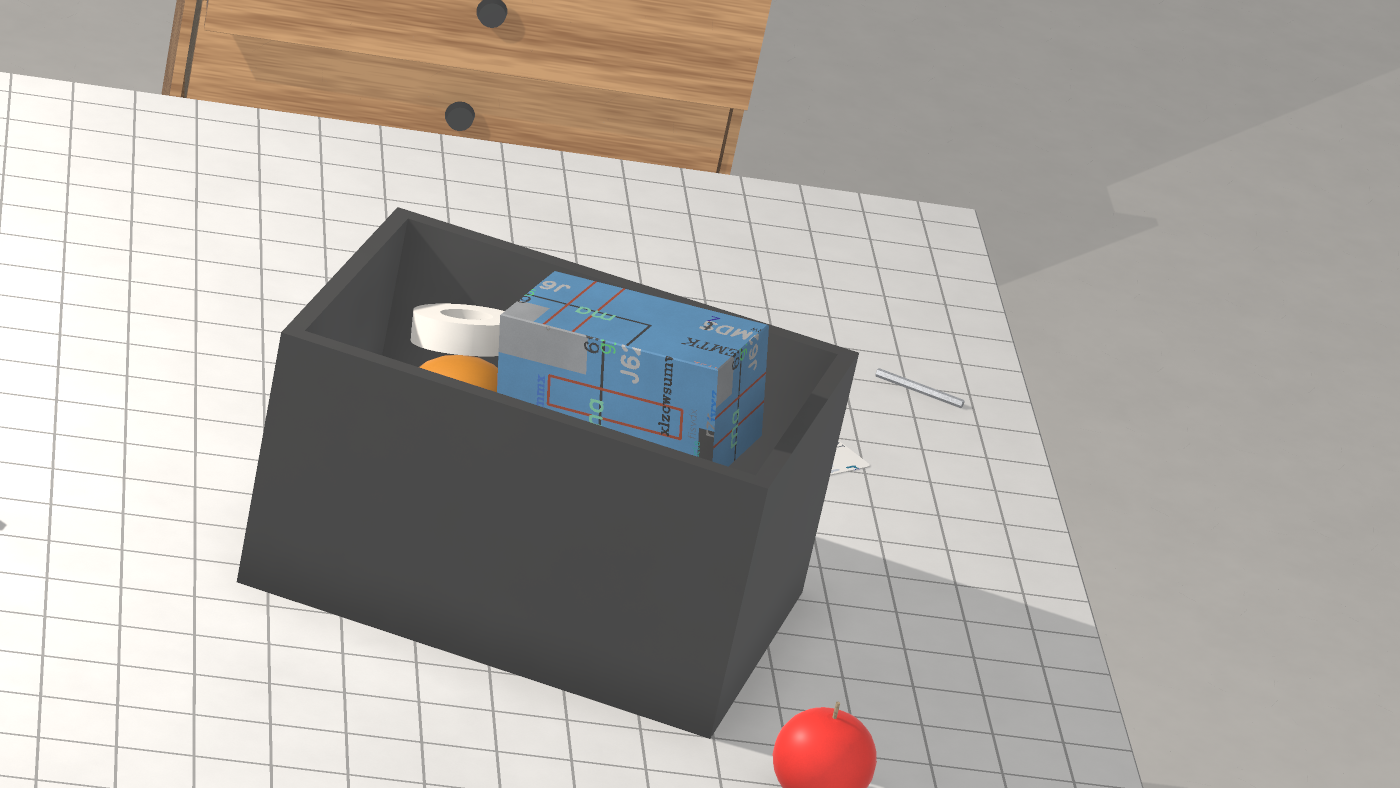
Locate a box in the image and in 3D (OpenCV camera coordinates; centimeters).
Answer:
(637, 365), at (-3.6, -1.7, 299.8)

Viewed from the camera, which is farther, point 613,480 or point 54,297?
point 54,297

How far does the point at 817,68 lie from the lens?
5.595 metres

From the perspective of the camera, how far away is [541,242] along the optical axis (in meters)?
3.559

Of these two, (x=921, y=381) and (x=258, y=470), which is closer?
(x=258, y=470)

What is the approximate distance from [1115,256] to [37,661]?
251.6 cm

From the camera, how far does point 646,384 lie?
300.1 centimetres

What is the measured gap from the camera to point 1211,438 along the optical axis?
4998 millimetres

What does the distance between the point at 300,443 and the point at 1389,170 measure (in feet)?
9.256

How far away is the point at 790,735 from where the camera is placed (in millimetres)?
2961

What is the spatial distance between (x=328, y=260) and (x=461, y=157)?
0.213 meters

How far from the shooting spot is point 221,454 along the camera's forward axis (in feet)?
10.532

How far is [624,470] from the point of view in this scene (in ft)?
9.745

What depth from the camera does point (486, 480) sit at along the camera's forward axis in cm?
300.0

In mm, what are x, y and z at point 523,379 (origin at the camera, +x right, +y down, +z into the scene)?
(-104, -9, 3037)

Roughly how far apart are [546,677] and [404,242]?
0.996 ft

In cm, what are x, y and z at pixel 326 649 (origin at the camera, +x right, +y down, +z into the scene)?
(-21.9, 15.0, 303.0)
